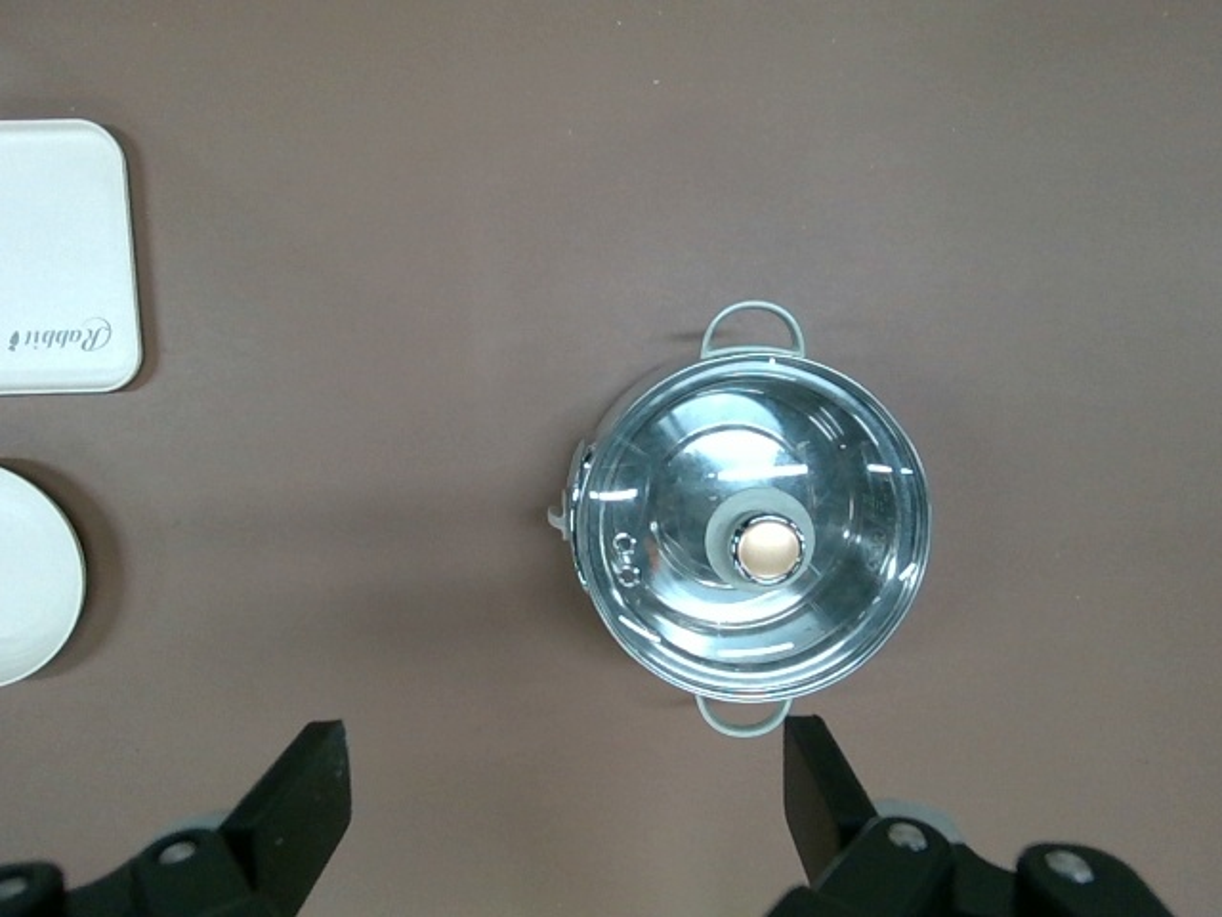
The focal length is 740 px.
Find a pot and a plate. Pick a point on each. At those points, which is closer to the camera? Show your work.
Pot: pixel (745, 511), depth ≈ 46.9 cm
Plate: pixel (41, 549), depth ≈ 62.7 cm
Comparison: 46.9 < 62.7
Closer: pot
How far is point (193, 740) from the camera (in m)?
0.656
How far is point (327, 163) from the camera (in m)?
0.606
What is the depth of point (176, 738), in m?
0.656
